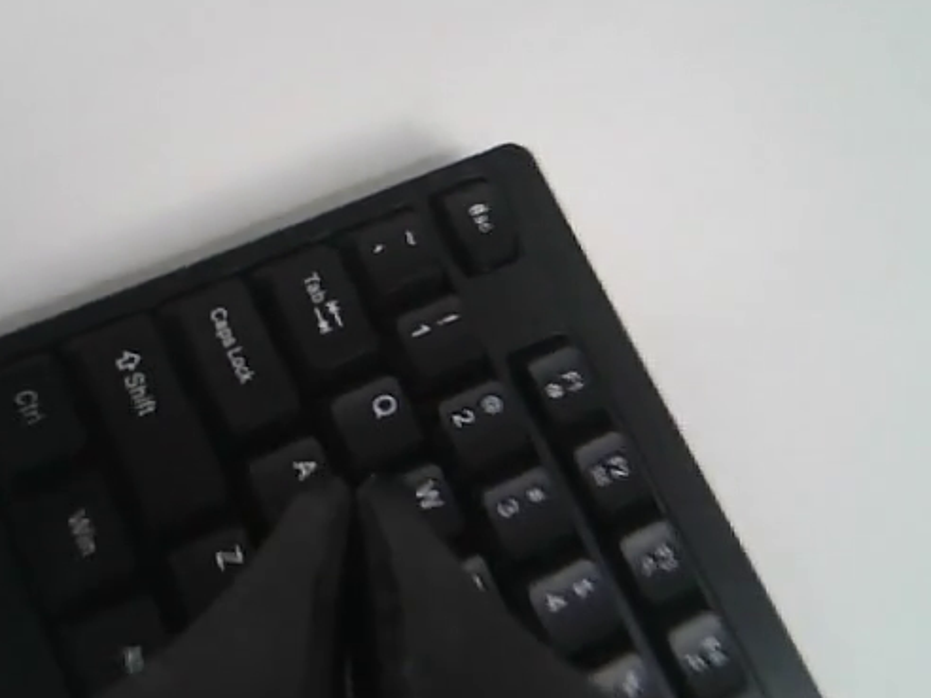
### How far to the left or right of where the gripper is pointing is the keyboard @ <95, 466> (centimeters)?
To be in line with the keyboard @ <95, 466>, the fingertips should slide 4.5 cm left.

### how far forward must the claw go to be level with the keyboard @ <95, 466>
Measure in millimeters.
Depth-wise, along the approach, the keyboard @ <95, 466> lies in front of the fingers by 49 mm.

